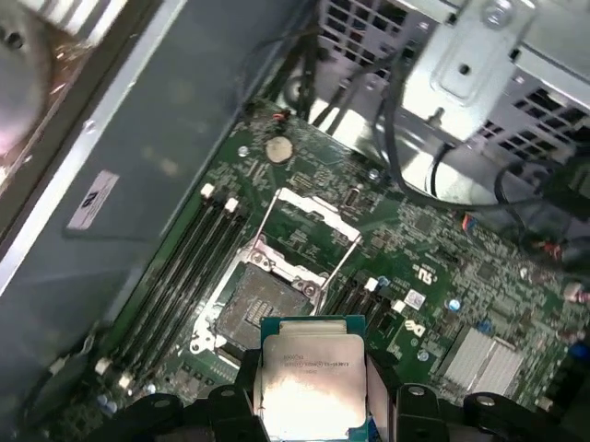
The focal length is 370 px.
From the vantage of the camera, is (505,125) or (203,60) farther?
(505,125)

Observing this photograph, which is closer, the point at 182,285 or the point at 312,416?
the point at 312,416

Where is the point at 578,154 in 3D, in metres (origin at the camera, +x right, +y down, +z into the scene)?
(0.176, -0.044, 0.223)

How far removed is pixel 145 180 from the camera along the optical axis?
0.206m

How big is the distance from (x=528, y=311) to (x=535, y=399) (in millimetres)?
65

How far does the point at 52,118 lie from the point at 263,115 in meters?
0.171

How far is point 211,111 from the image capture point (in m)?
0.237

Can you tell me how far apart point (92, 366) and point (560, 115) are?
14.26 inches

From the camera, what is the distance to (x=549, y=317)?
0.888ft

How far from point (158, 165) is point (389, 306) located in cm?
18.2

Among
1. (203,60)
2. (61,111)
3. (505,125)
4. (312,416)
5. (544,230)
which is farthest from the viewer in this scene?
(544,230)

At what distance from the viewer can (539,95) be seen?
21.1 cm

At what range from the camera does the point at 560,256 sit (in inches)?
10.54

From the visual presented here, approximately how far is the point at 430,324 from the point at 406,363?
0.034 metres

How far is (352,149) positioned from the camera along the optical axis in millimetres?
277

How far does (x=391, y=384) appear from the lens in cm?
12.4

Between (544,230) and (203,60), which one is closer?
(203,60)

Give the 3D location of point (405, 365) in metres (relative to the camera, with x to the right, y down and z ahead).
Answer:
(0.084, 0.104, 0.271)

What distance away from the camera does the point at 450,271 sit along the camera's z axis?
27.4 cm

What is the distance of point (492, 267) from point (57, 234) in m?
0.280

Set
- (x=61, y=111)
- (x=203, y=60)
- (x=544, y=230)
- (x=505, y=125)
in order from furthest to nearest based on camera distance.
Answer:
(x=544, y=230) > (x=505, y=125) > (x=203, y=60) > (x=61, y=111)

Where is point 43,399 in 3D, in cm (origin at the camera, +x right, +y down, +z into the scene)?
(-16.2, 11.4, 23.6)

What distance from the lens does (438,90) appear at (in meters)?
0.198
